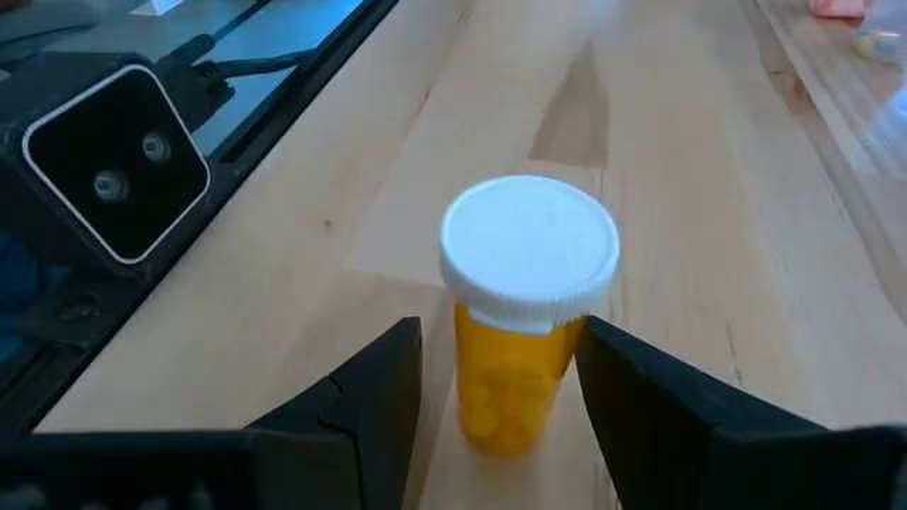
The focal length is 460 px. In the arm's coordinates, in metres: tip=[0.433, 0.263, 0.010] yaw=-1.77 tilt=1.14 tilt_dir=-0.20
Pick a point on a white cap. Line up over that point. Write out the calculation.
White cap: pixel (530, 242)
Where the gripper would land: (507, 334)
Gap right in the picture ≈ 0.000 m
Gap up in the picture ≈ -0.015 m, after correcting for the viewing angle (in raw pixels, the point is above the landing spot)
Picture right, in the arm's axes = (cos(yaw), sin(yaw)) = (cos(-1.77), sin(-1.77)) = (-0.198, -0.980)
Picture up, in the arm's axes = (-sin(yaw), cos(yaw)) = (0.980, -0.198)
Move = gap right × picture right + gap up × picture up = 0.000 × (-0.198, -0.980) + (-0.015) × (0.980, -0.198) = (-0.015, 0.003) m
Target = tip + move = (0.433, 0.263) + (-0.015, 0.003) = (0.418, 0.266) m
Distance to move = √((-0.015)² + 0.003²) = 0.015 m
Lined up before moving (within 0.02 m)? 0.015 < 0.02, so yes
